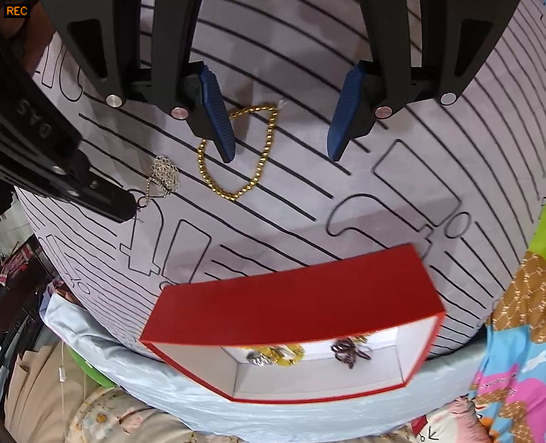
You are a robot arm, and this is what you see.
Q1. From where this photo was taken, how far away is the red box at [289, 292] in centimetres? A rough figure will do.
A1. 15

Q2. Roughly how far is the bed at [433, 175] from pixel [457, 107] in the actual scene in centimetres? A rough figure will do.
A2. 5

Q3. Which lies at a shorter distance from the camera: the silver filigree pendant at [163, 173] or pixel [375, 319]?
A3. pixel [375, 319]

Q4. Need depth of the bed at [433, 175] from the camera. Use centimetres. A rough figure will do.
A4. 12

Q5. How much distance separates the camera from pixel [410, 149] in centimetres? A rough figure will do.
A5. 12

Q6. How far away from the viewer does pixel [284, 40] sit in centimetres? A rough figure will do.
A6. 10

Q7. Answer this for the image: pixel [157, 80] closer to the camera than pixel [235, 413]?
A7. Yep

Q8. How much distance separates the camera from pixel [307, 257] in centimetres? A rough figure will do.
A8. 17

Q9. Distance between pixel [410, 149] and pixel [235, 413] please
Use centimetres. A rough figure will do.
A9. 64

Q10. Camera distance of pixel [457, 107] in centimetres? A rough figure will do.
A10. 10

